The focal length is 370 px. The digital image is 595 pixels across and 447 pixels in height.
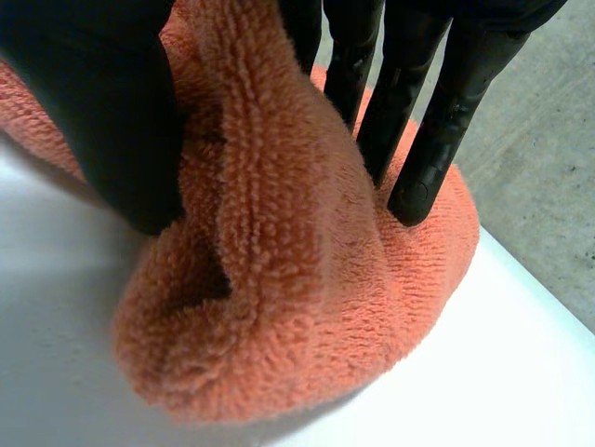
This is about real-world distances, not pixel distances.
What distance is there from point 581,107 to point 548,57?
3.74 inches

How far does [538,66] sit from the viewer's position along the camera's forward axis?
0.58 m

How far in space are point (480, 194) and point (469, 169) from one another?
0.151ft

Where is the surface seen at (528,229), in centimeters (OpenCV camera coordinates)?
(37.6, 1.4, 58.3)

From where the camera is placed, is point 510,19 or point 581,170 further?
point 581,170

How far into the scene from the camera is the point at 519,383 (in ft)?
0.72

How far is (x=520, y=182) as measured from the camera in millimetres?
590

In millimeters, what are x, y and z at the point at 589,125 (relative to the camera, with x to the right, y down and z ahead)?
(438, -141, 538)

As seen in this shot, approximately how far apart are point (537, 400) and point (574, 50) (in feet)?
1.85

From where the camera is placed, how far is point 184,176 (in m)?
0.09

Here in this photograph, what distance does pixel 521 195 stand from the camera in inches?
23.23

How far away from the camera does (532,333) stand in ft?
1.02

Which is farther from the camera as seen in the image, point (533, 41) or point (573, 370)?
point (533, 41)

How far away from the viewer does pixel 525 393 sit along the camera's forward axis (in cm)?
21.4

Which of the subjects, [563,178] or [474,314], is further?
[563,178]

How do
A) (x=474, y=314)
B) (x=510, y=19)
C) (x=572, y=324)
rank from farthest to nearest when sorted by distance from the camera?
1. (x=572, y=324)
2. (x=474, y=314)
3. (x=510, y=19)

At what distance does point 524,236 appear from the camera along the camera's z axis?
586 mm

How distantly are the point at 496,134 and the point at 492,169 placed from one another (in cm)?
5.8

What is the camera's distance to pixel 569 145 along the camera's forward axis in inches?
21.73

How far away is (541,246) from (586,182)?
0.11 metres

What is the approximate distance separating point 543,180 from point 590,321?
0.722 ft

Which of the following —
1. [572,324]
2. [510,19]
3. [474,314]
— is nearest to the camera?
[510,19]

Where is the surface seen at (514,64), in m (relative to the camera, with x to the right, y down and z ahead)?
(0.361, -0.255, 0.595)
